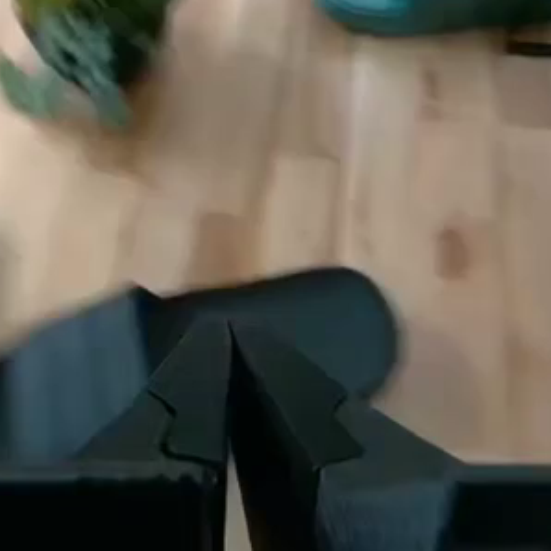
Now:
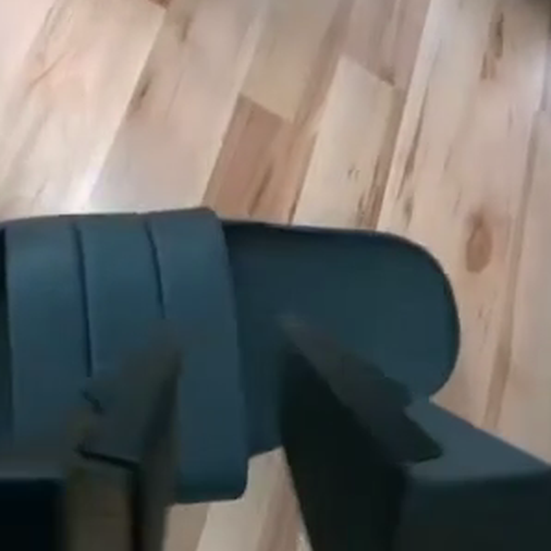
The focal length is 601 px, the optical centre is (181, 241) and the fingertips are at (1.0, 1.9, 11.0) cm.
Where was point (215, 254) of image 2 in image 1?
[123, 322]
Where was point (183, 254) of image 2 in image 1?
[99, 329]
